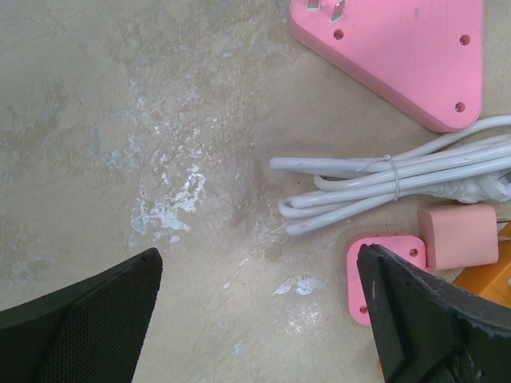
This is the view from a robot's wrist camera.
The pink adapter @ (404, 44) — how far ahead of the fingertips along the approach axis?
125 millimeters.

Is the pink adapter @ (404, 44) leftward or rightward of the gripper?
From what I can see, right.

